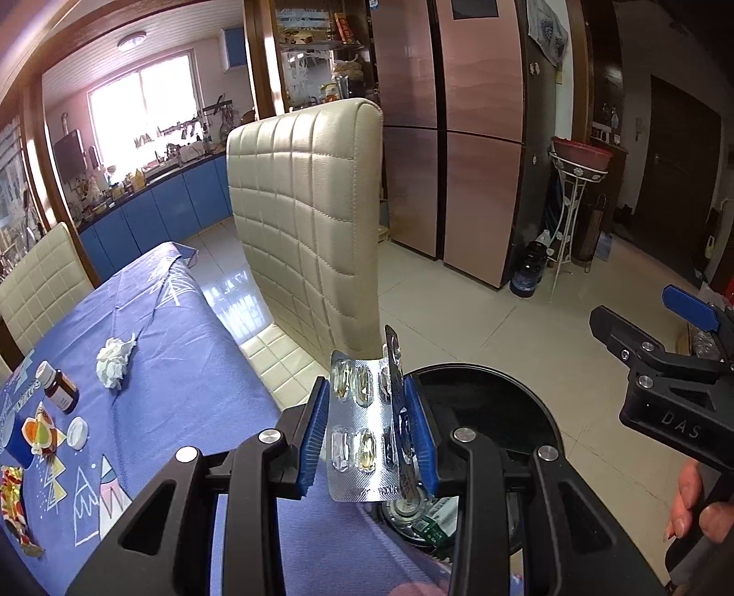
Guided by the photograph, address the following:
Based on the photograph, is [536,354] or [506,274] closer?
[536,354]

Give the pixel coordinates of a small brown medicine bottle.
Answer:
(60, 388)

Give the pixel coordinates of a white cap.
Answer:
(78,431)

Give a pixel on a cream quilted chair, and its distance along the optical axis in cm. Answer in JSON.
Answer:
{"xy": [308, 220], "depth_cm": 33.5}

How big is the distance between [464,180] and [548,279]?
81.8cm

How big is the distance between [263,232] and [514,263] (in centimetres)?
135.8

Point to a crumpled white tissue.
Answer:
(115,362)

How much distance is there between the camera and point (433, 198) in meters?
1.417

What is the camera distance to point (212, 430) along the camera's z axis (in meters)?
0.192

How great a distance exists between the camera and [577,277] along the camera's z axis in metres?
1.461

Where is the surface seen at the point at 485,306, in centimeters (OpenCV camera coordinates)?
(60.4, -2.7, 135.5)

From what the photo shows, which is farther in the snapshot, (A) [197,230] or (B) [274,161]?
(A) [197,230]

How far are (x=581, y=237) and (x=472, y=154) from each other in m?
0.994

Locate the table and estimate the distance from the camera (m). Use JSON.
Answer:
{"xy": [184, 367], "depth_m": 0.244}

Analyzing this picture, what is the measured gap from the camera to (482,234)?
131.3 centimetres

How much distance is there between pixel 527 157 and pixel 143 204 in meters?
3.218

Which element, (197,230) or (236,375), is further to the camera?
(197,230)

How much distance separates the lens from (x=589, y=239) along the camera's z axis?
136.6 centimetres

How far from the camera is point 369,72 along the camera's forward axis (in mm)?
1518

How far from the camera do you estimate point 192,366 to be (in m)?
0.245

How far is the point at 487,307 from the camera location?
1347 mm

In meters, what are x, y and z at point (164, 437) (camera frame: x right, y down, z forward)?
(-0.179, 0.111, 0.183)
